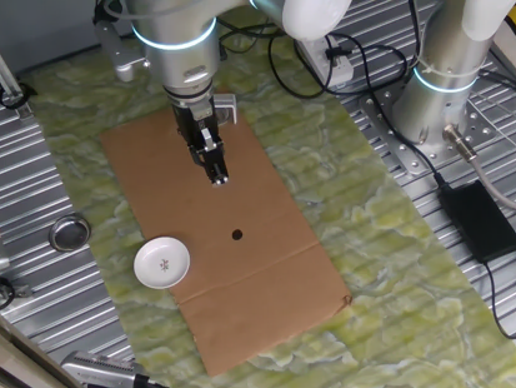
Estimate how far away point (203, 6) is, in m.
0.660
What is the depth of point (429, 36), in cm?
102.8
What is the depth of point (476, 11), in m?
0.906
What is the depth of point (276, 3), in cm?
63.5
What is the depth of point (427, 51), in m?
1.047
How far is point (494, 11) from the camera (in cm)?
92.4
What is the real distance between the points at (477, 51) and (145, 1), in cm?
61.8
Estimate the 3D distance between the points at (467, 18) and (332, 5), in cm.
37.6
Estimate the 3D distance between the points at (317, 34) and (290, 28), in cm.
3.9
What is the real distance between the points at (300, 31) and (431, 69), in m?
0.491
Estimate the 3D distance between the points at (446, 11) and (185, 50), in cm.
48.6
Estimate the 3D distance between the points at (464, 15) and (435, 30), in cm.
8.2
